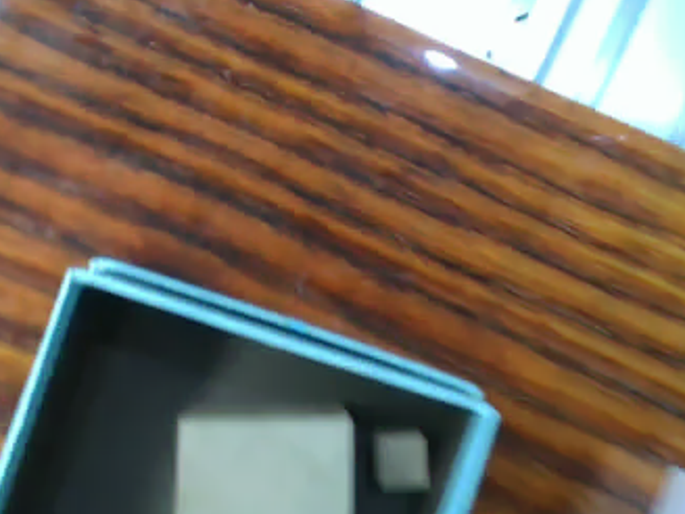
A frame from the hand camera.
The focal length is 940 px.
1. What depth would a depth sensor at the camera report for the spot at (481, 383)?
about 14.8 in
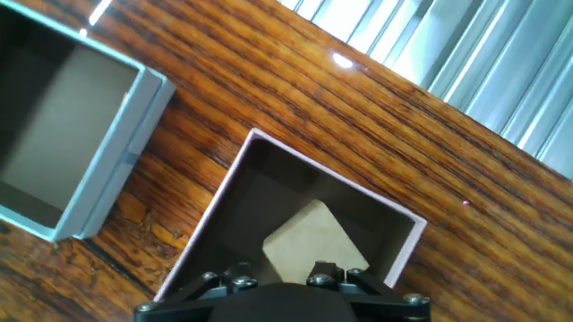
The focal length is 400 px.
2. What depth would a depth sensor at the camera report for the spot at (148, 21)?
about 14.9 in
